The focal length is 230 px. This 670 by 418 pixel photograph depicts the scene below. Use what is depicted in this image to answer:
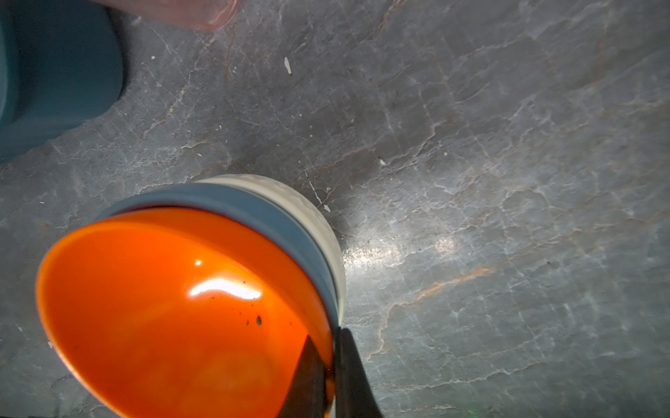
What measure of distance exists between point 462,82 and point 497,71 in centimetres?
1.7

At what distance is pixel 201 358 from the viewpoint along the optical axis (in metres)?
0.12

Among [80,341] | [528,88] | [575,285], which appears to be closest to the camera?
[80,341]

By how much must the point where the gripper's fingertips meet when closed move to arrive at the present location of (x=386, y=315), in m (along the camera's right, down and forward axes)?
(0.048, 0.030, 0.090)

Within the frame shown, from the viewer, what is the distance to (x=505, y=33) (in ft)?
0.40

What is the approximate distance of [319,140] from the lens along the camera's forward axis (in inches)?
6.14

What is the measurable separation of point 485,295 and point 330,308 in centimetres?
13.5

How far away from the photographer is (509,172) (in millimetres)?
139

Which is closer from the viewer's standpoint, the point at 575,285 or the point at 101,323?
the point at 101,323

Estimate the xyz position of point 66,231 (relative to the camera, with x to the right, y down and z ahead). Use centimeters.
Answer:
(-25.8, 2.2, 23.0)

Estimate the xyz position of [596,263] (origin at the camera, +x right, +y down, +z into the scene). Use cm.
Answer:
(16.6, 3.2, 14.4)

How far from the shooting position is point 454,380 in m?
0.19

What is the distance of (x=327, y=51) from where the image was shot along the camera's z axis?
139mm

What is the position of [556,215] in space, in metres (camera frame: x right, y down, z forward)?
(0.138, 0.004, 0.141)

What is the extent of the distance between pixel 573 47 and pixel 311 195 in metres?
0.16

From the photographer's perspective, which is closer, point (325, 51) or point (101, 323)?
point (101, 323)

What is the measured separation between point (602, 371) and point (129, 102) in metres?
0.39

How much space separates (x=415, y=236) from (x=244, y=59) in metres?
0.16

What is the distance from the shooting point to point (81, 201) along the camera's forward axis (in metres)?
0.21

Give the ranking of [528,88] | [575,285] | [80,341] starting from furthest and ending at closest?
1. [575,285]
2. [528,88]
3. [80,341]

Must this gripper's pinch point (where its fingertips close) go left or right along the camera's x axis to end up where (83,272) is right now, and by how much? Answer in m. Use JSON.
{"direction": "left", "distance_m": 0.094}

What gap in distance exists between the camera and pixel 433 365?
19.0cm

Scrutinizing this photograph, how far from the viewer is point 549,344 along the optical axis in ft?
0.54

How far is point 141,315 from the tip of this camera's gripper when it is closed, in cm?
9.0

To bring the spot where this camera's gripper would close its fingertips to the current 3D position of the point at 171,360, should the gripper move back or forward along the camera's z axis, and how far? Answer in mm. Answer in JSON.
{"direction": "forward", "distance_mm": 24}

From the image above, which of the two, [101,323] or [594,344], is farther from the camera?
[594,344]

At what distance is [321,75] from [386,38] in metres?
0.04
